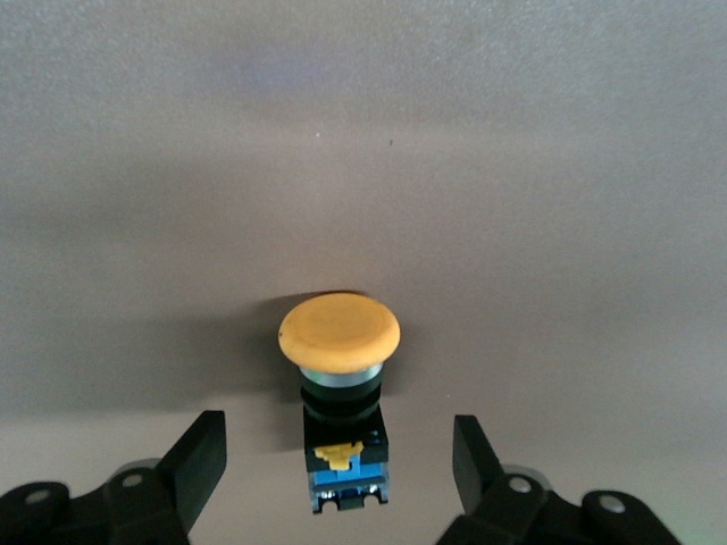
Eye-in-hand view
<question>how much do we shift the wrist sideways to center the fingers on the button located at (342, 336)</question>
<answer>Right 0.1 in</answer>
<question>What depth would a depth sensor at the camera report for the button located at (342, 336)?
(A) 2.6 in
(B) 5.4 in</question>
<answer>B</answer>
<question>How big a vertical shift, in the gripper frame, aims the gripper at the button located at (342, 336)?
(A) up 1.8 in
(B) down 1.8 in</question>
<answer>A</answer>
